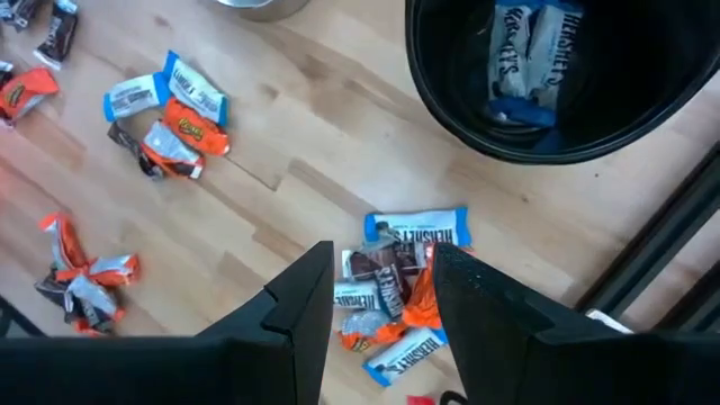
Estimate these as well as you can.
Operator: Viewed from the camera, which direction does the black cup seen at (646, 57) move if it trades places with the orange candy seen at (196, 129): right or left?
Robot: Left
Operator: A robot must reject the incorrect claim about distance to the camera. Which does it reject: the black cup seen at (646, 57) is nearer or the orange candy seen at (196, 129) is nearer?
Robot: The orange candy is nearer
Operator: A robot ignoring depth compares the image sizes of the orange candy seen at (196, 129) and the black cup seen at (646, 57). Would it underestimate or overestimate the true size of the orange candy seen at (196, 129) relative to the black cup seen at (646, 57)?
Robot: Underestimate
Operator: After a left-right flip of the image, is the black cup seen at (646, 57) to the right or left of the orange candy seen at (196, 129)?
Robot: Left
